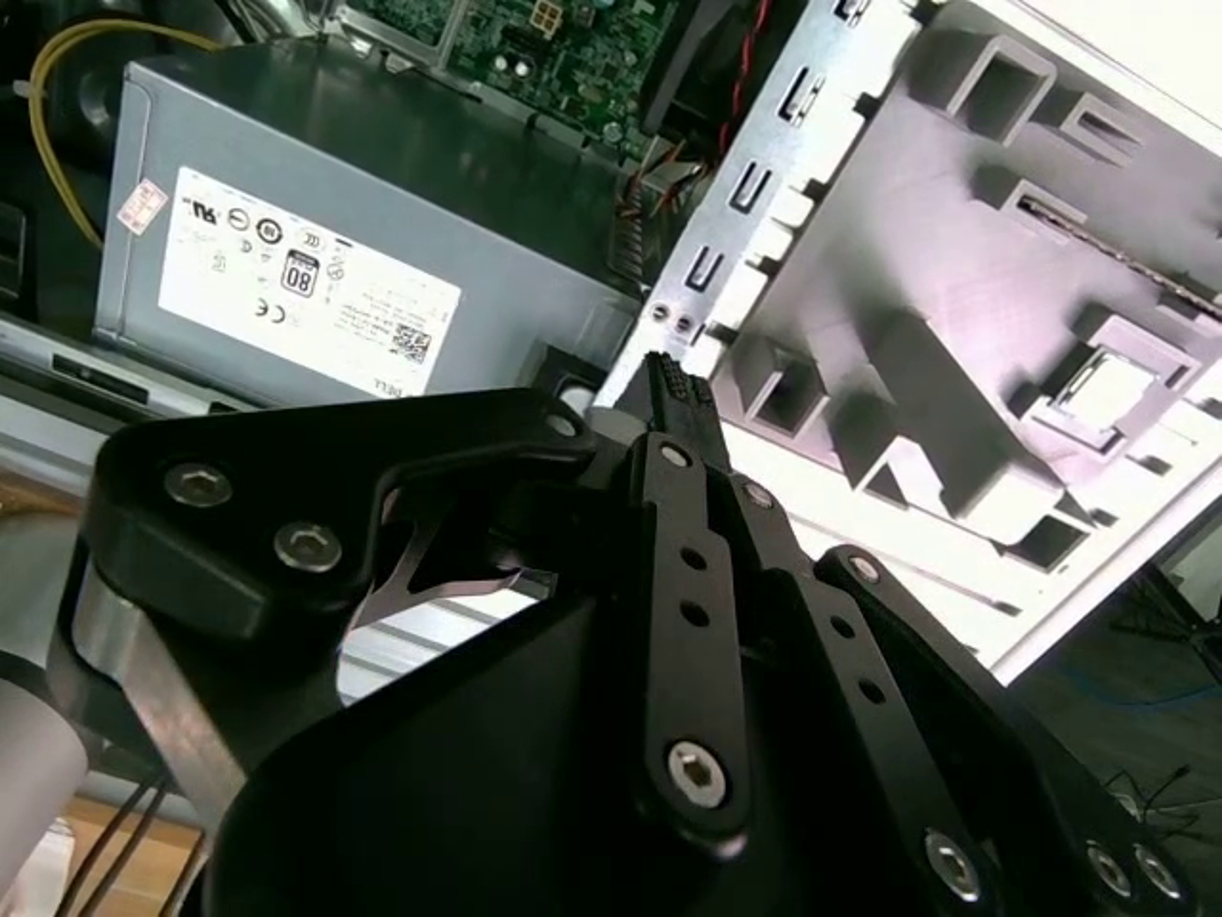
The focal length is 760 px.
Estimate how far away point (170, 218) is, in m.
0.200
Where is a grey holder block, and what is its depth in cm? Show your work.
Position in the image: (986, 81)
Endpoints: (959, 121), (1008, 36)
Size in pixels = √((1008 - 959)² + (121 - 36)²) = 98 px
True size ≈ 4.0 cm
Depth = focal length × true size / size in pixels = 760 × 4.0 / 98 = 31.0 cm
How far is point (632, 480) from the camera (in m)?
0.114
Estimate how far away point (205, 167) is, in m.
0.193
